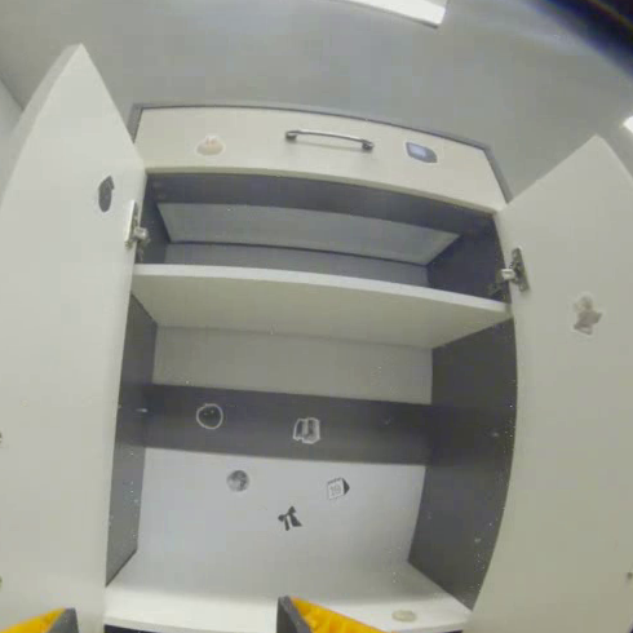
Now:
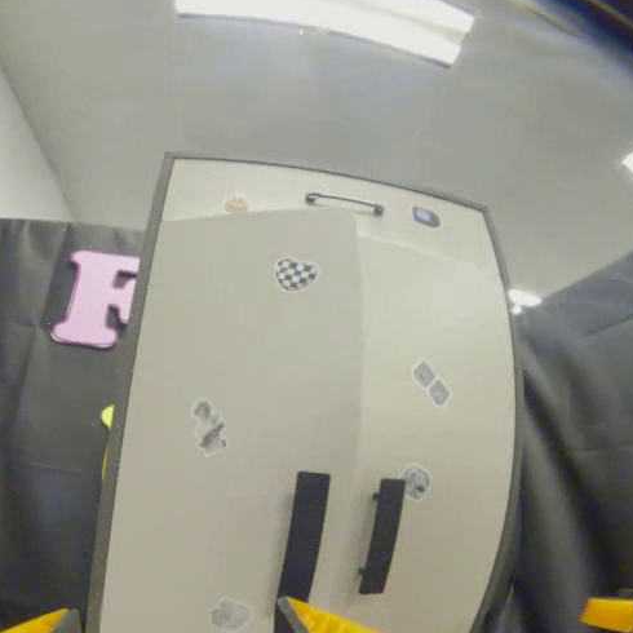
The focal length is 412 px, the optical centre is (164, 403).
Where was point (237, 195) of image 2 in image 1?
[209, 137]
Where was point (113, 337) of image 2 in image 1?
hidden
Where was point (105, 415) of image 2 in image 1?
hidden
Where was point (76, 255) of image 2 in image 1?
hidden
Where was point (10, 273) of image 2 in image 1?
out of view
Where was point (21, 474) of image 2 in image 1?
hidden
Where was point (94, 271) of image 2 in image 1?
hidden
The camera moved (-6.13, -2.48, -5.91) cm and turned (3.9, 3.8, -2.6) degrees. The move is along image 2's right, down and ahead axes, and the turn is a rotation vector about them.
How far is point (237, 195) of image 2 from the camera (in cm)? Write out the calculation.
Same point in image 1: (209, 137)
Lens distortion: too large to triangulate
Depth ≈ 54.7 cm
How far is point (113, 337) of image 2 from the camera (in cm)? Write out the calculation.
Same point in image 1: hidden, so can't triangulate
Depth ≈ 112.1 cm
